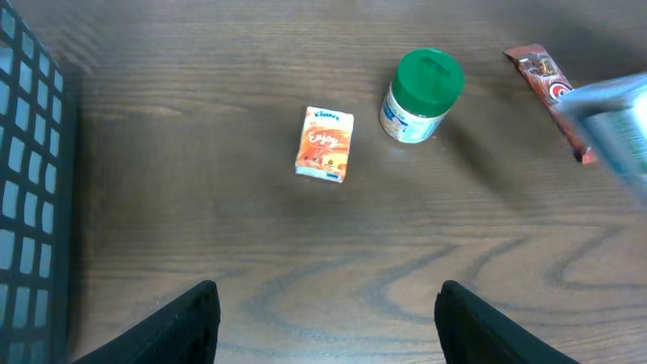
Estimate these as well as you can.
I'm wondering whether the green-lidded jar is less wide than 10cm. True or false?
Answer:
True
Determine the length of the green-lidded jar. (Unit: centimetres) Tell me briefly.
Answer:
Estimated 9.7cm.
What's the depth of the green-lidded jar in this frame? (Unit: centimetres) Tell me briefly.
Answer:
About 30.9cm from the camera.
